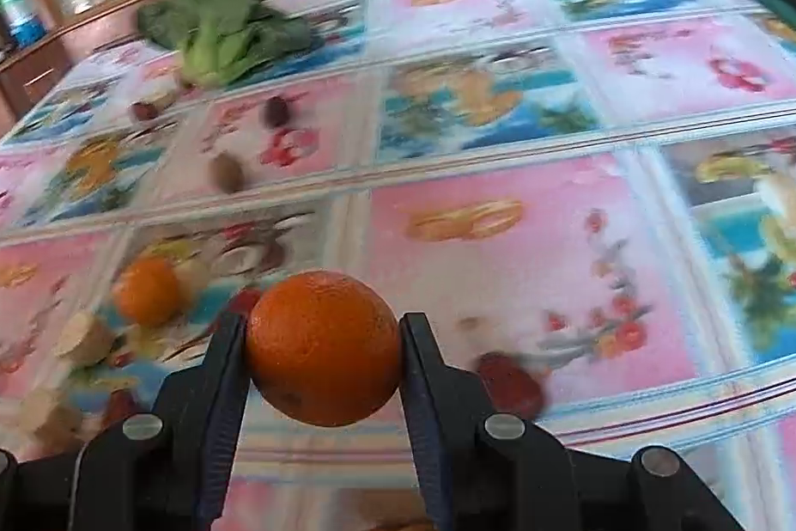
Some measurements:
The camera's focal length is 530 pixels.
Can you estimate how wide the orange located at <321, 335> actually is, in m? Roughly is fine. It measures about 0.03 meters.
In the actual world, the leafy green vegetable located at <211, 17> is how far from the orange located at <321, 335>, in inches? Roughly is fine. 14 inches or so.
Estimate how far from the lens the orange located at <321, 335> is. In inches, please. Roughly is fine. It's about 4 inches away.
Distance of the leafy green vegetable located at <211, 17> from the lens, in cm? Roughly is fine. That's 41 centimeters.
